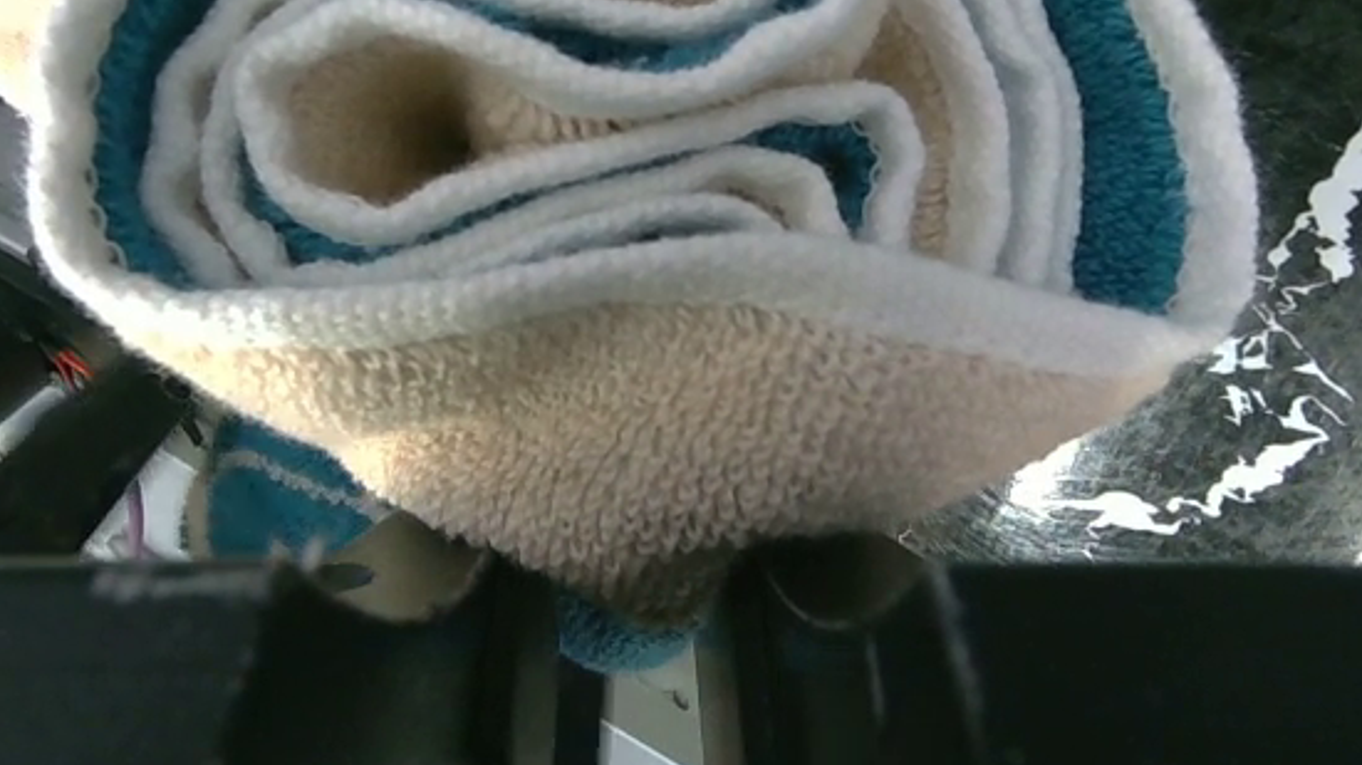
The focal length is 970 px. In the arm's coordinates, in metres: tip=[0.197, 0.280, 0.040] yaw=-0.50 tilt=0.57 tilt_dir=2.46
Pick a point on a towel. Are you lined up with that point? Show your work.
Towel: pixel (659, 115)
Going straight down, the gripper lands at: (726, 264)
Gap right in the picture ≈ 0.022 m (measured in the arm's xy plane; from this camera angle, the point appears left of the landing spot)
Gap up in the picture ≈ 0.076 m
Picture right, in the arm's axes = (cos(yaw), sin(yaw)) = (cos(-0.50), sin(-0.50)) = (0.878, -0.479)
Picture up, in the arm's axes = (-sin(yaw), cos(yaw)) = (0.479, 0.878)
Move = gap right × picture right + gap up × picture up = 0.022 × (0.878, -0.479) + 0.076 × (0.479, 0.878) = (0.056, 0.056) m
New position = tip + move = (0.197, 0.280) + (0.056, 0.056) = (0.253, 0.336) m
Distance to move = √(0.056² + 0.056²) = 0.079 m
Lined up (within 0.02 m)? 0.079 ≥ 0.02, so no
